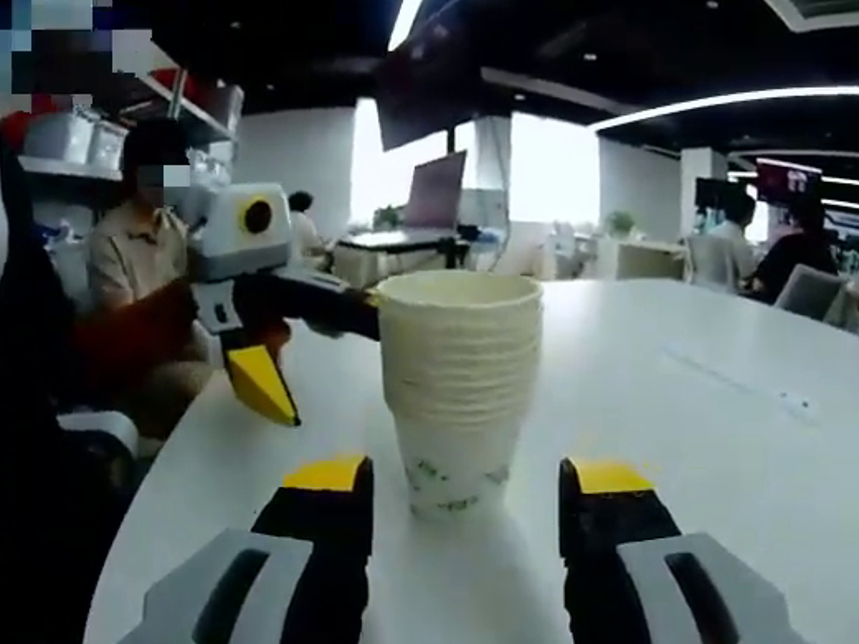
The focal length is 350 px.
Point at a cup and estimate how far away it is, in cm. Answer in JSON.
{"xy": [458, 331], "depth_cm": 12.5}
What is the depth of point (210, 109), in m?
2.277
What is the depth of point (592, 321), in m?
0.579
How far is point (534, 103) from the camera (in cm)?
477.6
